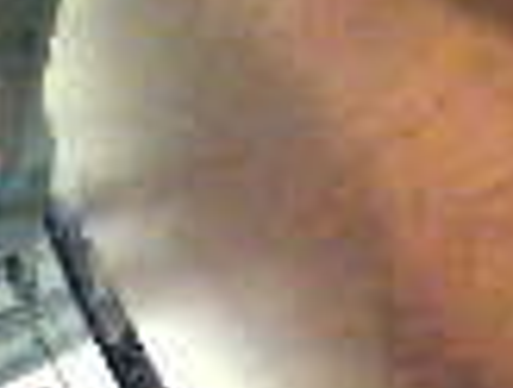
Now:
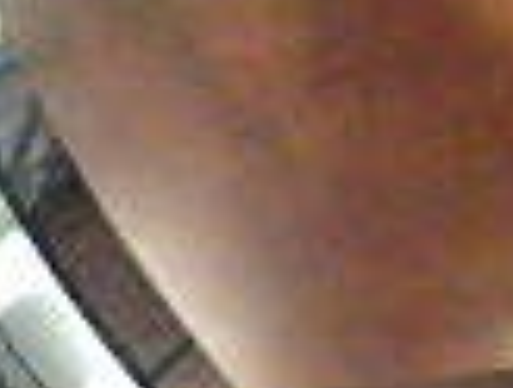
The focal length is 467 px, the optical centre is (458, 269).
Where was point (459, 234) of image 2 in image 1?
out of view
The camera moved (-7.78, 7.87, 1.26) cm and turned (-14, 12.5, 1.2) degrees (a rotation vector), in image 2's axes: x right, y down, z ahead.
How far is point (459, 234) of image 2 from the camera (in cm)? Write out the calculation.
In image 1: out of view, so can't triangulate
Depth ≈ 25.7 cm
